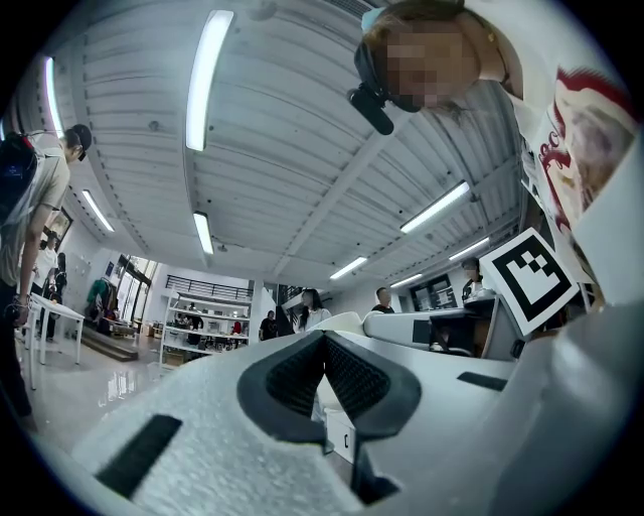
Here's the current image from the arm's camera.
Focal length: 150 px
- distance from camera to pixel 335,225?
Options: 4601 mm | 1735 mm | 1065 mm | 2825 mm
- 2825 mm
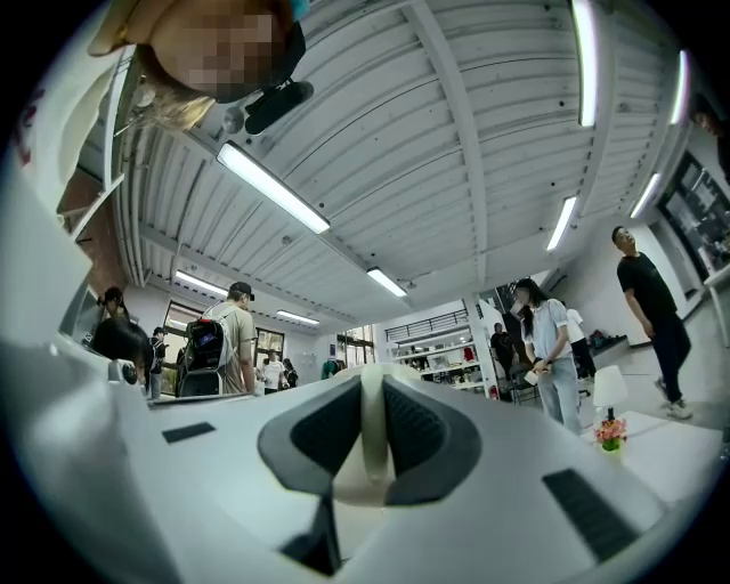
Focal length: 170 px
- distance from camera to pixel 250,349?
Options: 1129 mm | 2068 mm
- 1129 mm
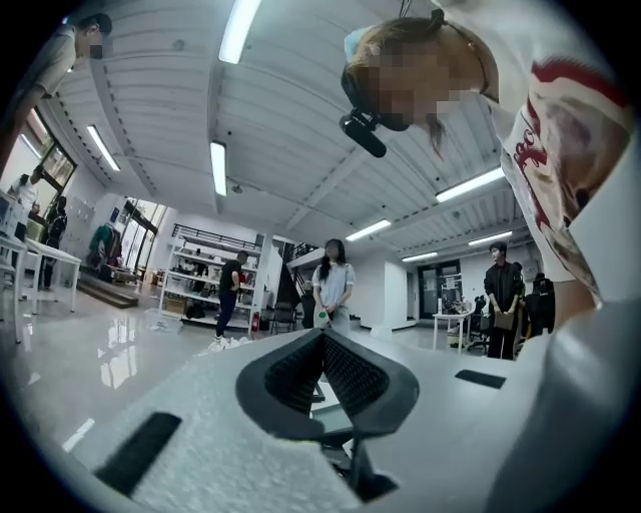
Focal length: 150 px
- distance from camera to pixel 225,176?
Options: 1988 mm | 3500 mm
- 1988 mm
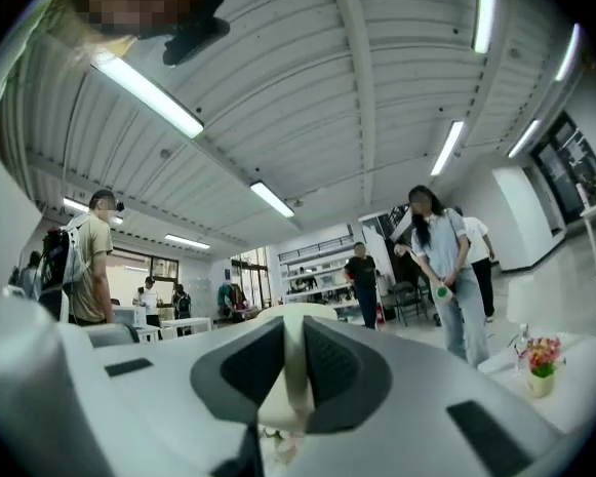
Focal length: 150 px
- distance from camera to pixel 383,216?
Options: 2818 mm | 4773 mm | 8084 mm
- 8084 mm
